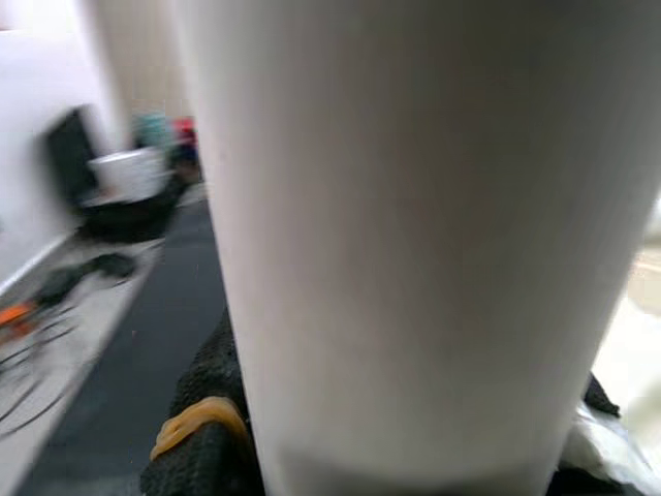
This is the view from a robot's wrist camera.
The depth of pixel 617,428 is 6.4 cm.
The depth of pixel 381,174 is 4.3 cm.
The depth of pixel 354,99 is 3.9 cm.
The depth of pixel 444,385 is 4.9 cm.
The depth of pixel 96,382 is 24.7 cm.
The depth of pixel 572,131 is 3.9 cm.
